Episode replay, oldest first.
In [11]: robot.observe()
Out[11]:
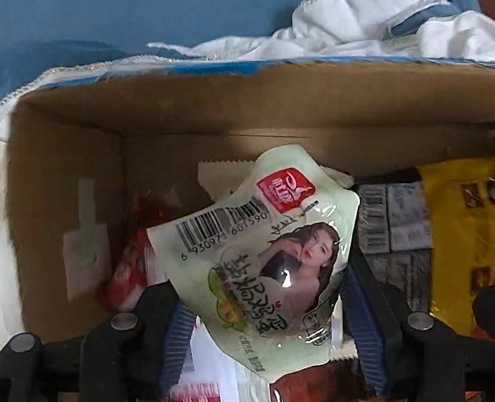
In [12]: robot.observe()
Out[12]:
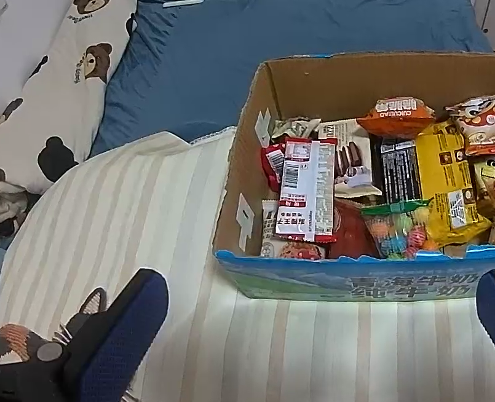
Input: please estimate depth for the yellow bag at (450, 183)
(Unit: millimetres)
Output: 327
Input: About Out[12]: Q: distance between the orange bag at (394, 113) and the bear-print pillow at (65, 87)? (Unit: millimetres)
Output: 924
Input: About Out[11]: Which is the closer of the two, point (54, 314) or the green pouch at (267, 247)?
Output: green pouch at (267, 247)
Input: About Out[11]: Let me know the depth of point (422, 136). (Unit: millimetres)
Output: 179
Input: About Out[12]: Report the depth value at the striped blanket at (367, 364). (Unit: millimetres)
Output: 299
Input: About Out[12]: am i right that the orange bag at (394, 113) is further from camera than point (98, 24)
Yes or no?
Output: no
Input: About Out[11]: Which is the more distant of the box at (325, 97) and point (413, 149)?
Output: point (413, 149)
